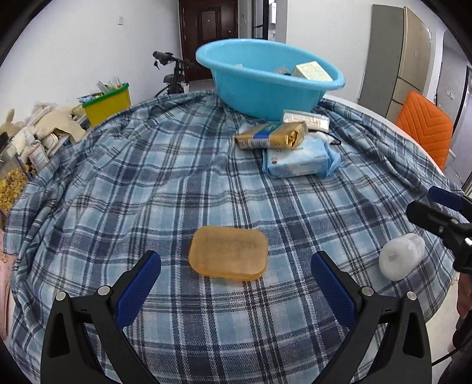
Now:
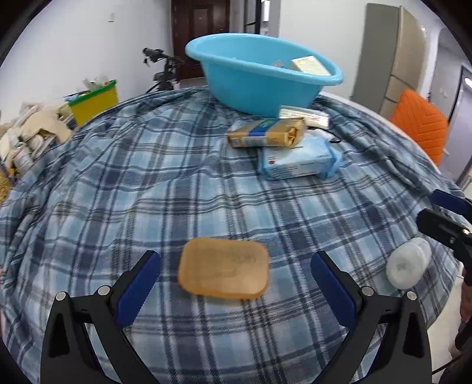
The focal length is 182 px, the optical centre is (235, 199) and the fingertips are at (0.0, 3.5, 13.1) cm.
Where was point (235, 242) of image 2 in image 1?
[239, 231]
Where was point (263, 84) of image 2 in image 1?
[268, 90]
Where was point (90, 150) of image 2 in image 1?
[107, 149]
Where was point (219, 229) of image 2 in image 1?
[226, 220]
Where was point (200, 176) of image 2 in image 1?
[209, 174]
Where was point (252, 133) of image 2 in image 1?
[257, 136]
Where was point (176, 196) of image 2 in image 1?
[187, 191]
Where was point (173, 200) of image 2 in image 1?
[184, 194]
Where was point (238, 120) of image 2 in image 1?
[245, 124]
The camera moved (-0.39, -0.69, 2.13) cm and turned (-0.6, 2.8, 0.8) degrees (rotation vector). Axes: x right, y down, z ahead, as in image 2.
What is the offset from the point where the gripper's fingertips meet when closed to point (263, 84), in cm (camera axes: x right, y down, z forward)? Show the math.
In image 1: (268, 90)
Lens distortion: too large to triangulate
Depth by eye: about 22.3 cm
Right of the camera: about 4.1 cm
Down from the camera: about -16.7 cm
Offset = (right, down, depth) - fingertips = (4.1, -16.7, 22.3) - (0.0, 3.5, 13.1) = (4.1, -20.2, 9.2) cm
Between the fingers? no
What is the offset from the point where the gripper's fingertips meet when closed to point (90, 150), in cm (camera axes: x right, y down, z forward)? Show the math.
In image 1: (107, 149)
Lens distortion: too large to triangulate
Depth by eye: about 18.9 cm
Right of the camera: about -20.6 cm
Down from the camera: about -6.9 cm
Offset = (right, down, depth) - fingertips = (-20.6, -6.9, 18.9) - (0.0, 3.5, 13.1) = (-20.6, -10.4, 5.8) cm
Between the fingers? no
